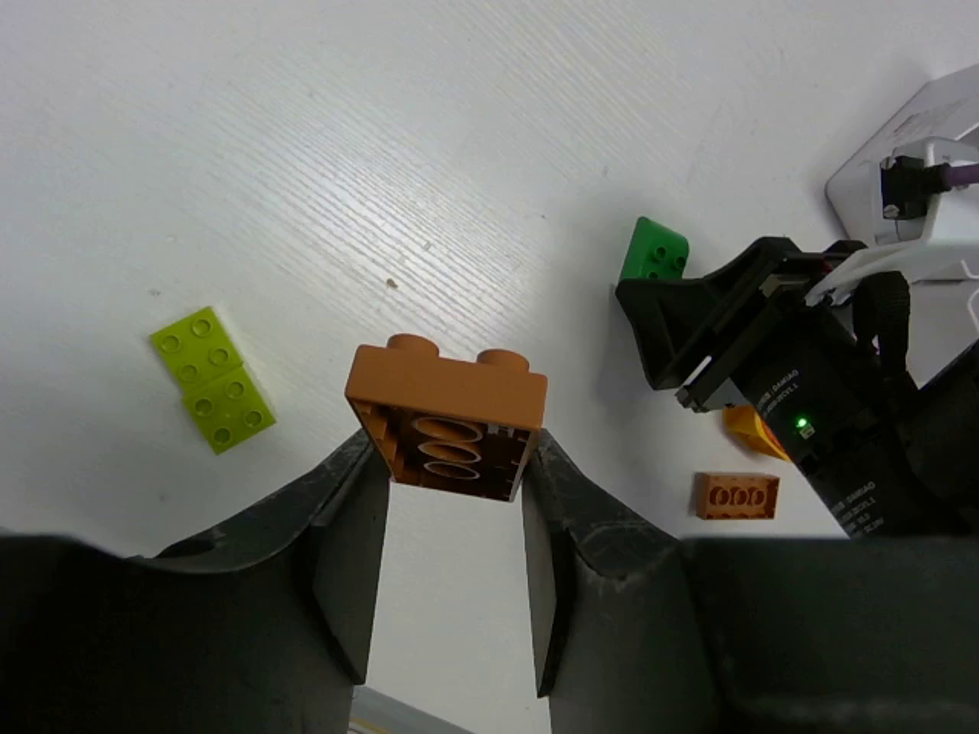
1. Suppose the lens is sharp at the distance of the orange-brown two-by-three brick located at (487, 398). Is the green brick located at (230, 412) blurry from being behind the focus or in front of the focus?
behind the focus
2. Comparing closeness to the camera, which of these claims is a mistake: the orange-brown two-by-three brick located at (487, 398) is nearer or the green brick located at (230, 412) is nearer?
the green brick is nearer
3. Of the two sideways gaps around the green brick located at (230, 412), is the gap to the left border the smaller one?
yes
